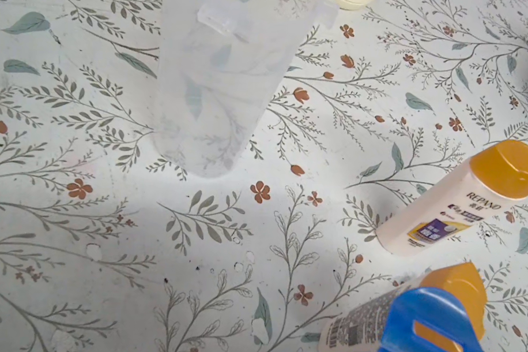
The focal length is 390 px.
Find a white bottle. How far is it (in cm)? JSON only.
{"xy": [508, 171], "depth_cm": 21.3}
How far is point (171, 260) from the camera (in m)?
0.251
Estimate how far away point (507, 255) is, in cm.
34.0
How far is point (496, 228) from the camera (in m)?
0.348
